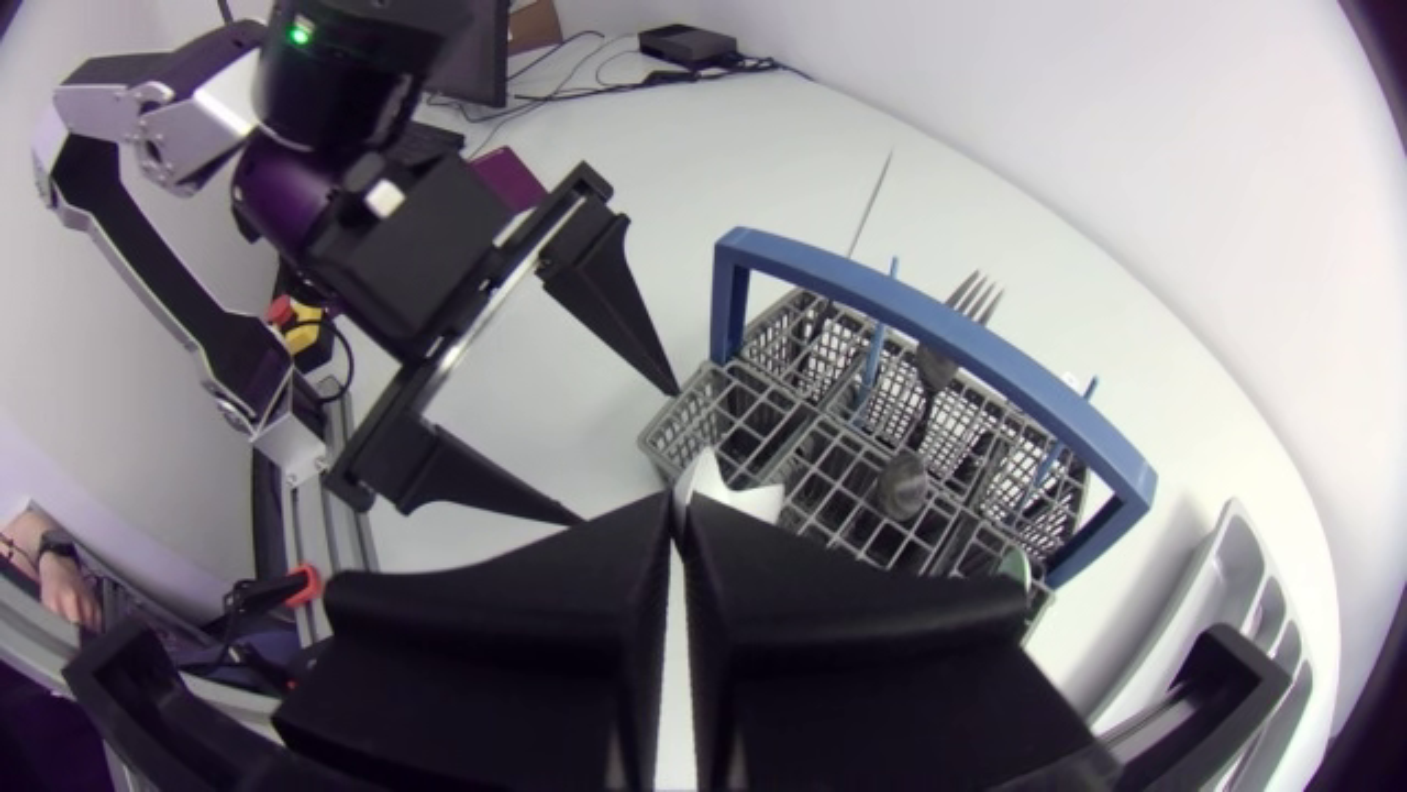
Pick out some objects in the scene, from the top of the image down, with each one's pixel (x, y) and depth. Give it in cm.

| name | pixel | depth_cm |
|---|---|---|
| cardboard box | [535, 25] | 171.7 |
| black monitor | [473, 69] | 76.0 |

